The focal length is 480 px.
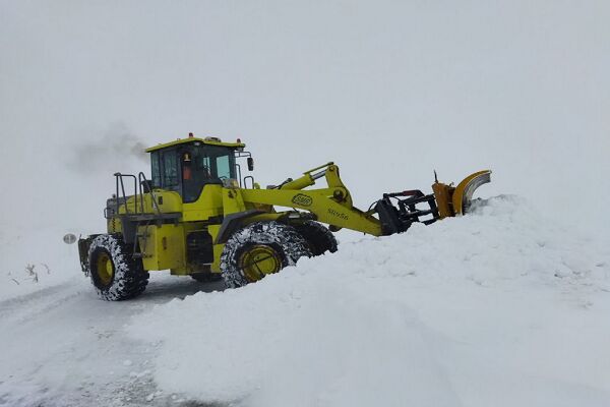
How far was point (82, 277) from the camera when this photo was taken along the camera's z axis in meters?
12.2

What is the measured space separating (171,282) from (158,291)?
1350 mm

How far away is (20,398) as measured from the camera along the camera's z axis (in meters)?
4.03

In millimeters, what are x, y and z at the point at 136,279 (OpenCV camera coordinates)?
(-2978, 1341, 8500)

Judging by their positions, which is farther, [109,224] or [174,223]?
[109,224]

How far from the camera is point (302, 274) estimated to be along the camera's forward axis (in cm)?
545

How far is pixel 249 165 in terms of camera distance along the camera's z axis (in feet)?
29.9

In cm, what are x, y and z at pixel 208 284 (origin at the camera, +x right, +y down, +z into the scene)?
(-194, 163, 969)

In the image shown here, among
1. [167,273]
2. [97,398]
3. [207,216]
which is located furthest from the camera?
[167,273]

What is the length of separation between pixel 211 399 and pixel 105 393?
992 mm

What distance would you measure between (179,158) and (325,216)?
2.95 meters

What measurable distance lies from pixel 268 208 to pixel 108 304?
3.16 metres

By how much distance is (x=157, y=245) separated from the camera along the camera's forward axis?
8180 millimetres

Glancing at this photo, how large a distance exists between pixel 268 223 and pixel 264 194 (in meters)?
1.02

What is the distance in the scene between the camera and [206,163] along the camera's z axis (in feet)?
28.6

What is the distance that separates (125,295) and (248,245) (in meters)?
2.78

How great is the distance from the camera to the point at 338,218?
742 cm

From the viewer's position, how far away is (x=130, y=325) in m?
6.29

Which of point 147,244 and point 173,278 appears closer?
point 147,244

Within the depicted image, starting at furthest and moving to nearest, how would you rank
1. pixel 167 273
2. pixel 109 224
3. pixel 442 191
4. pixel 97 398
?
pixel 167 273, pixel 109 224, pixel 442 191, pixel 97 398

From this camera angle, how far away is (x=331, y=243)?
8203 mm

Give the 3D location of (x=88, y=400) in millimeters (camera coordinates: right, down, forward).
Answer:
(-1771, 1613, 3938)

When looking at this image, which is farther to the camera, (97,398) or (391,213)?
(391,213)
